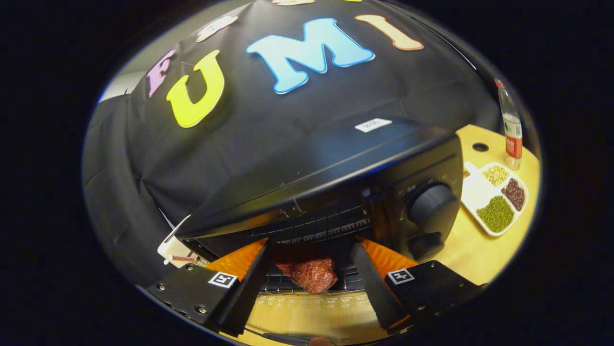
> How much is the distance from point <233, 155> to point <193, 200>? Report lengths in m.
0.371 meters
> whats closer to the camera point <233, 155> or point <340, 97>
point <340, 97>
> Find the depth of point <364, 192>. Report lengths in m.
0.085 meters
